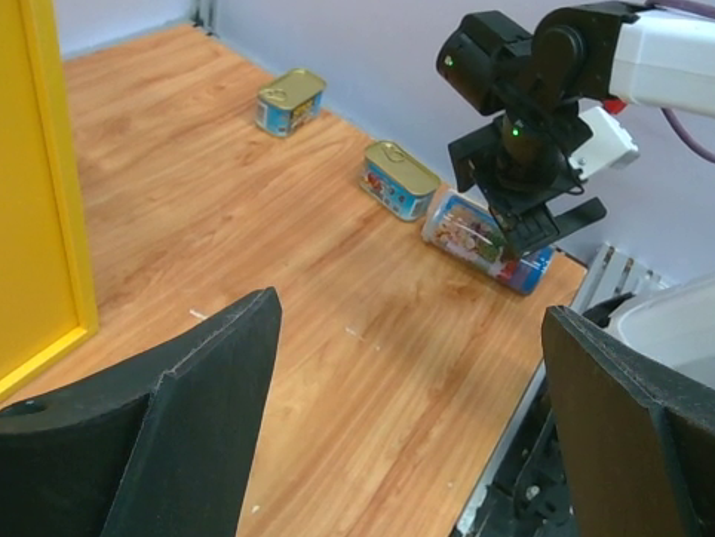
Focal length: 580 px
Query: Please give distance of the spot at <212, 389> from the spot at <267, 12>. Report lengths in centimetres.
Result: Close to 89.4 centimetres.
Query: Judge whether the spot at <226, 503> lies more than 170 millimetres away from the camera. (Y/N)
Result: N
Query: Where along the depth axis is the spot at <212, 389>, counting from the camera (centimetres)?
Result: Depth: 10.5 centimetres.
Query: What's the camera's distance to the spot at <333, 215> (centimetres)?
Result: Maybe 69.6 centimetres.
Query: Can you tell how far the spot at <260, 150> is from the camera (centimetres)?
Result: 74.3 centimetres or so.
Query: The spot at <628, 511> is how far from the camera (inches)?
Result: It's roughly 3.4 inches from the lens.
